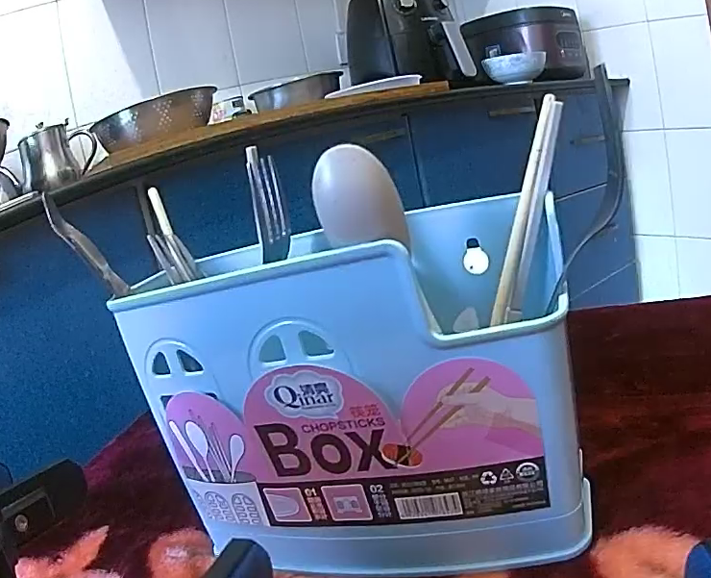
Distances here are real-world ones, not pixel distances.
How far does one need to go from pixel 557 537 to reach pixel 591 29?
1577mm

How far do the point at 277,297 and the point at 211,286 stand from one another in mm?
27

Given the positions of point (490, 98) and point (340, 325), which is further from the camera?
point (490, 98)

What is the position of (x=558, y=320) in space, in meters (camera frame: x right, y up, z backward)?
(0.069, -0.010, -0.194)

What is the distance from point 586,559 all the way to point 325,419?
0.121 m

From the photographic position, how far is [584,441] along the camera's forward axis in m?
0.291

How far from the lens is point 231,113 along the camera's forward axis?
4.173ft

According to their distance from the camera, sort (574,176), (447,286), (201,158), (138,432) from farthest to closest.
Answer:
1. (574,176)
2. (201,158)
3. (138,432)
4. (447,286)

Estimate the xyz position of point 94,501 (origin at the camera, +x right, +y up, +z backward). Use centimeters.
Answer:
(-19.2, -13.9, -37.2)

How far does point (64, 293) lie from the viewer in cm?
66.2

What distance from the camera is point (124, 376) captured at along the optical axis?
712 millimetres

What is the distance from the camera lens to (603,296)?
4.712ft

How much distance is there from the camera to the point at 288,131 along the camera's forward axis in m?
0.838

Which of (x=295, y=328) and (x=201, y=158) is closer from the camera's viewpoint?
(x=295, y=328)

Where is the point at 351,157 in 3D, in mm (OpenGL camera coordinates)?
(-2, 44, -193)

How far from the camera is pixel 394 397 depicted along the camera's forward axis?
21.0 cm

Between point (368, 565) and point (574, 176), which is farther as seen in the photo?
point (574, 176)

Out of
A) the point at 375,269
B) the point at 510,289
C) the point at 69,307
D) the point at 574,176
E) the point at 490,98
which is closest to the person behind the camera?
the point at 375,269

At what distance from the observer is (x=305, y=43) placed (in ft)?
4.709

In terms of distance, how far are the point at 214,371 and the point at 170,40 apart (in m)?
1.218

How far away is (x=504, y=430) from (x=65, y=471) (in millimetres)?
160

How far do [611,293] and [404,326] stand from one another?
141.9 cm

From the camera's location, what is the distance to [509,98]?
3.766 ft
